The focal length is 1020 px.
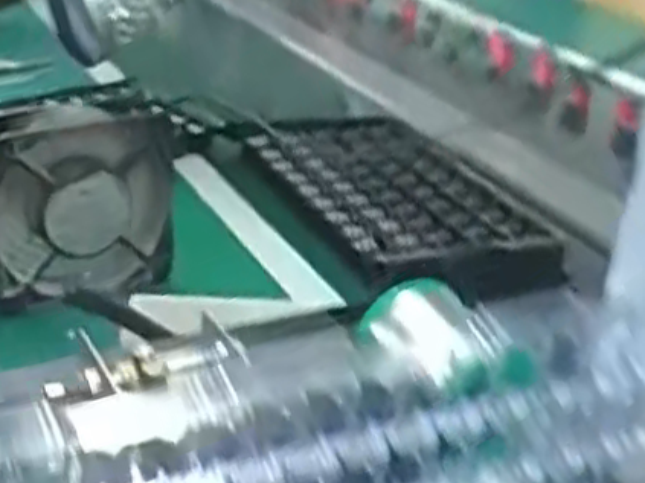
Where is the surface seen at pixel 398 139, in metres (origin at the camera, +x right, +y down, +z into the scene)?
(0.081, -0.110, 1.114)

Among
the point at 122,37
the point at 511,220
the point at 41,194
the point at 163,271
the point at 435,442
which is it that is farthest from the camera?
the point at 122,37

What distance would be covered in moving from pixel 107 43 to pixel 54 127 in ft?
1.381

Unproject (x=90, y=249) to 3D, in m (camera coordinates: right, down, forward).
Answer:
(-0.187, 0.006, 0.812)

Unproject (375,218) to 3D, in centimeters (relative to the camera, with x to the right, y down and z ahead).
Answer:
(5.0, -2.2, 98.4)

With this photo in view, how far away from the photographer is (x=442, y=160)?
3.569 ft

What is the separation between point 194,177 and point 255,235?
95 mm

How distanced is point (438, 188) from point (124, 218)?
0.372m

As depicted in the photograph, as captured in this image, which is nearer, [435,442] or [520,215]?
[435,442]

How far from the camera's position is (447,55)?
5.991ft

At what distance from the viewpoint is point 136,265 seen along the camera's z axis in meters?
0.838

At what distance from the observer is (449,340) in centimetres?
58.1

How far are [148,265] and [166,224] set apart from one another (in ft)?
0.136

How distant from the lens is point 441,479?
1.326ft

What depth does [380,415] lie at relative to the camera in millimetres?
365

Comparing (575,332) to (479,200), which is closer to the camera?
(575,332)

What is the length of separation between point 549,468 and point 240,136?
0.748 meters

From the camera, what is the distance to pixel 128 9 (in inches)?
40.34

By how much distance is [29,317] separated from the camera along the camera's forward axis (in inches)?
31.57

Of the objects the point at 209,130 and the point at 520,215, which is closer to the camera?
the point at 520,215

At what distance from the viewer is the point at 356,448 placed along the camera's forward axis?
36.7 centimetres

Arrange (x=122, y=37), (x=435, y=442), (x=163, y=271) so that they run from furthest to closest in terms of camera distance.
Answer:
(x=122, y=37)
(x=163, y=271)
(x=435, y=442)

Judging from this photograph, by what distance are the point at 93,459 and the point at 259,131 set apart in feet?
2.659
